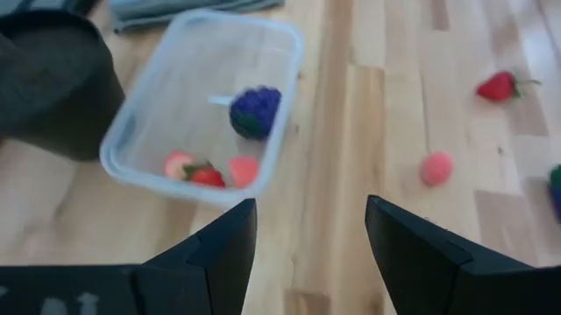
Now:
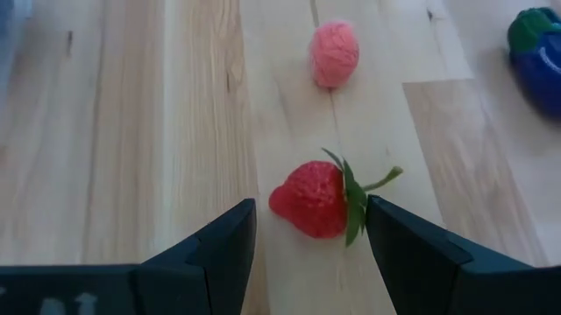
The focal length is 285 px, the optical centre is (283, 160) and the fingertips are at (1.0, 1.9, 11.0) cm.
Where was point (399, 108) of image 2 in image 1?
[469, 204]
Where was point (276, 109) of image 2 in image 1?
[399, 189]
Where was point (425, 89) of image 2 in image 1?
[489, 196]
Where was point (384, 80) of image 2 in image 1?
[463, 186]
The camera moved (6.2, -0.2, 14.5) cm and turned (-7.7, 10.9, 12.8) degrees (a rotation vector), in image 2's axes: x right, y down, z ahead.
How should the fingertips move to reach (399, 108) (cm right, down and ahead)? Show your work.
Match in image 1: (469, 204)
Lens distortion: small
With the camera's turn undone = (469, 204) rotated by (7.7, -10.9, -12.8) degrees = (400, 131)
Shift in y = 131 - 108 = 23 px
Pixels from centre = 131 - 160 = -29 px
Depth = (focal length * move down - pixels from centre * move ahead) / shift = (285 * (-0.2) - (-29) * 14.5) / 23 = (-57 - (-420.5)) / 23 = 363.5 / 23 = 15.8 cm
Right of the camera = (x - centre x) * depth / focal length = (399 - 283) * 15.8 / 285 = 6.4 cm
Down from the camera = (y - centre y) * depth / focal length = (108 - 160) * 15.8 / 285 = -2.9 cm
From the fingertips = (right, down, depth) - fingertips = (6.4, -2.9, 15.8) - (1.0, 1.9, 11.0) = (5.4, -4.8, 4.8) cm
Between the fingers? no
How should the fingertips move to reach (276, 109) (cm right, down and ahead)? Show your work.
Match in image 1: (399, 189)
Lens distortion: small
With the camera's turn undone = (399, 189) rotated by (7.7, -10.9, -12.8) degrees = (339, 131)
Shift in x = 339 - 276 = 63 px
Pixels from centre = 339 - 283 = 56 px
Depth = (focal length * move right - pixels from centre * move ahead) / shift = (285 * 6.2 - 56 * 14.5) / 63 = (1767 - 812) / 63 = 955 / 63 = 15.2 cm
Right of the camera = (x - centre x) * depth / focal length = (276 - 283) * 15.2 / 285 = -0.4 cm
Down from the camera = (y - centre y) * depth / focal length = (109 - 160) * 15.2 / 285 = -2.7 cm
From the fingertips = (right, down, depth) - fingertips = (-0.4, -2.7, 15.2) - (1.0, 1.9, 11.0) = (-1.4, -4.6, 4.2) cm
Between the fingers? no
